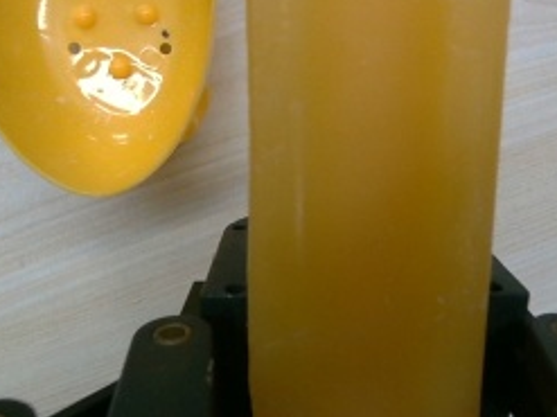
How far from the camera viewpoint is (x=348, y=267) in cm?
6.3

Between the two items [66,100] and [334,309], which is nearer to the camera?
[334,309]

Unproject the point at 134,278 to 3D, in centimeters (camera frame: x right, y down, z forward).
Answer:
(-5.9, 2.9, 20.5)

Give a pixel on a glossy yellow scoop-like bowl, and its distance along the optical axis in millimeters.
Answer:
(89, 73), 165 millimeters

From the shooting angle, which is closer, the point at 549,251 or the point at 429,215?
the point at 429,215

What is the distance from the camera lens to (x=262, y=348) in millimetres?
69

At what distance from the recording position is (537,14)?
0.212 meters

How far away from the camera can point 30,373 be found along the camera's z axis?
0.668 feet

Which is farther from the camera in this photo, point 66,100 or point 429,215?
point 66,100

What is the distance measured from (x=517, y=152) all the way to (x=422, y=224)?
17.7cm

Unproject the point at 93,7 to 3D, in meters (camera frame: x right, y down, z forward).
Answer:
(-0.061, -0.066, 0.165)

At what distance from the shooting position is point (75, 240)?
204mm

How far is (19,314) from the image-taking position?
7.99 inches

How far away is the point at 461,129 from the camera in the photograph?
0.196ft

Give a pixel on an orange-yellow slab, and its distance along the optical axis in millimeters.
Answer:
[377,174], 60 millimeters

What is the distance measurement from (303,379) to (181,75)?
0.116 metres

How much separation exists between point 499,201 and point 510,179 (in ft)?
0.037

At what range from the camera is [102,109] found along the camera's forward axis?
16.4 cm
